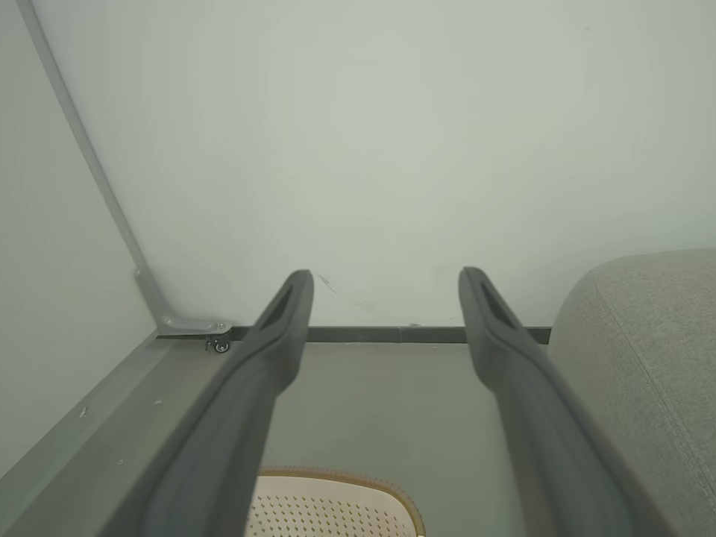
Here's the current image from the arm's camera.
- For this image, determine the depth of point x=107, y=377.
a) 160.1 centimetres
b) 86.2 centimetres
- b)
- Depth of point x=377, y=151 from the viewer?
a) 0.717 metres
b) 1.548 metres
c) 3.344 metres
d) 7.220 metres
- a)
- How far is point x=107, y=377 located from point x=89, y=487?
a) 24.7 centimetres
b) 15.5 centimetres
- a)
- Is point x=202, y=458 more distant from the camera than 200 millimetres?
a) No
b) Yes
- a)
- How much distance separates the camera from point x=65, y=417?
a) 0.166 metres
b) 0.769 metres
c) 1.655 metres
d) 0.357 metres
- b)
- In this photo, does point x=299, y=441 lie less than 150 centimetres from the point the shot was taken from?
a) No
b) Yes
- b)
